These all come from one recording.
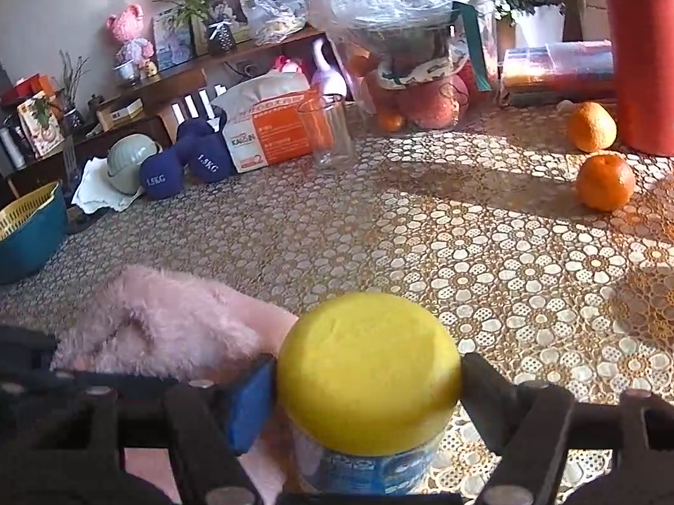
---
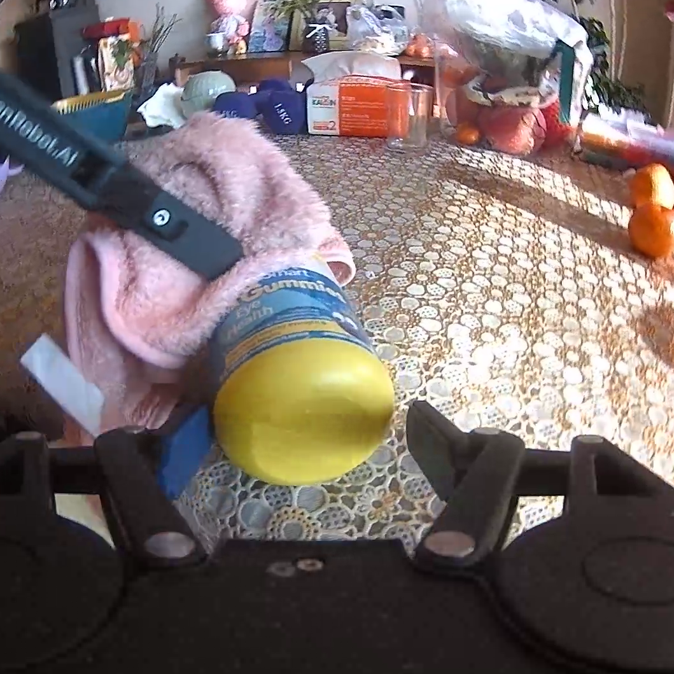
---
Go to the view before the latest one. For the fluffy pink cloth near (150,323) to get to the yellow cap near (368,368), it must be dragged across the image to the right.
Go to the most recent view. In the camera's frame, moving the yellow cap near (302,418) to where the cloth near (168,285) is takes 50 mm left, 35 mm up and 50 mm forward.
